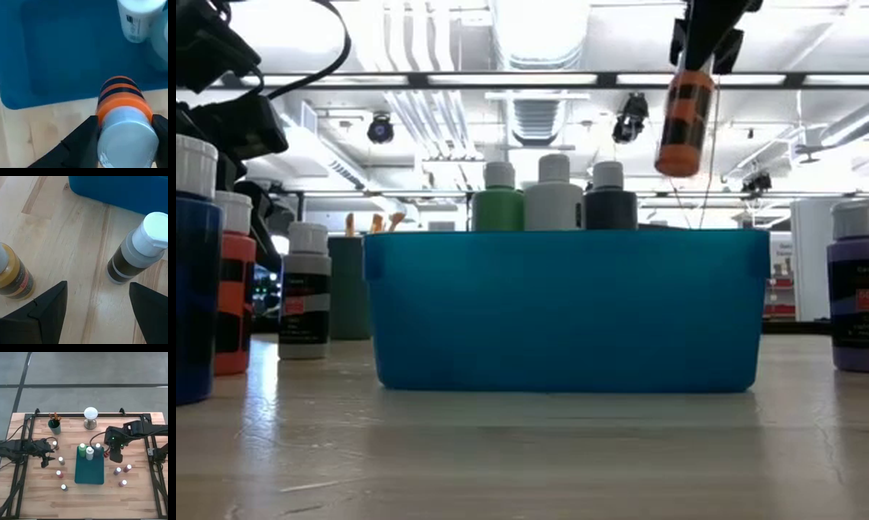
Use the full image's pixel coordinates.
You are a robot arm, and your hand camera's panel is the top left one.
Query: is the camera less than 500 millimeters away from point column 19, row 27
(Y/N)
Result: Y
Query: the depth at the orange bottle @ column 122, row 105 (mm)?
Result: Depth: 106 millimeters.
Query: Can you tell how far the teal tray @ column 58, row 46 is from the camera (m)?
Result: The teal tray @ column 58, row 46 sits about 0.35 meters away.
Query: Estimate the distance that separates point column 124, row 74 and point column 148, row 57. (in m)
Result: About 0.05 meters apart.
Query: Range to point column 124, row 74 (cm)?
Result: Somewhere near 32 centimeters.
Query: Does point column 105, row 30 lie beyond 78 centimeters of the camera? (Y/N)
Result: N
